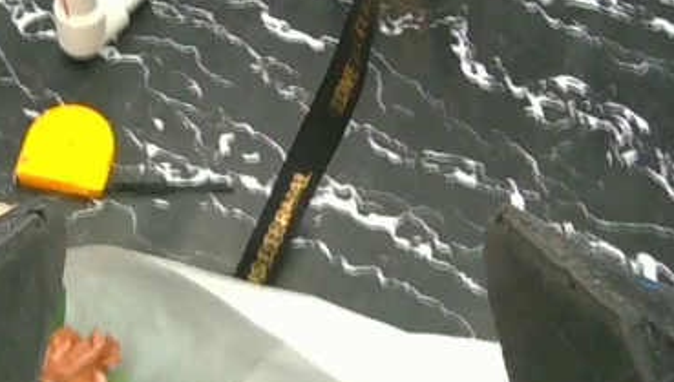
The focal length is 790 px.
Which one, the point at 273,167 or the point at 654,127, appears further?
the point at 654,127

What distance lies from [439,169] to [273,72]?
0.457ft

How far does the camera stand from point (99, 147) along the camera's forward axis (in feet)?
1.652

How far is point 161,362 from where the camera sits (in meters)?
0.462

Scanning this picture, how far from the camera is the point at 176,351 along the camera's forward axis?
46.5cm

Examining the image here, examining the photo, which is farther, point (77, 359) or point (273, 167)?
point (273, 167)

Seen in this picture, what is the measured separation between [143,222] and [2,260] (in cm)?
40.0

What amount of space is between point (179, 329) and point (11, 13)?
0.270 m

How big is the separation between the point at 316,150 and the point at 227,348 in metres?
0.154

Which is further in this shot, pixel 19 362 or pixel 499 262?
pixel 499 262

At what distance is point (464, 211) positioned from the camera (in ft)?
1.829

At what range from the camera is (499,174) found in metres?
0.575

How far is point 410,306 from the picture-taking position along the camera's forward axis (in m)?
0.521

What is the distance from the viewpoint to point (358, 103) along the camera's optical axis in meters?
0.579

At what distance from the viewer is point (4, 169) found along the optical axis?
0.506 meters

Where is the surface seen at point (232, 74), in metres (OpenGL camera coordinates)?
(-0.077, 0.086, -0.569)

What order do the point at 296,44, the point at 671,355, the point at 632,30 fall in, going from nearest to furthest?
the point at 671,355
the point at 296,44
the point at 632,30

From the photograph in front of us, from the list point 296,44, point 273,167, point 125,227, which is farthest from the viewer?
point 296,44

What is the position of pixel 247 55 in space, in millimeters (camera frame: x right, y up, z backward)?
(-67, 101, -578)

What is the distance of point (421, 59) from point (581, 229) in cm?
17.0

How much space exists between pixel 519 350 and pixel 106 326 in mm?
372

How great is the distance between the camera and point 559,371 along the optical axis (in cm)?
11.6

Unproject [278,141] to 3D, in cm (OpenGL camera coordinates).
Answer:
(-4.2, 3.5, -55.3)
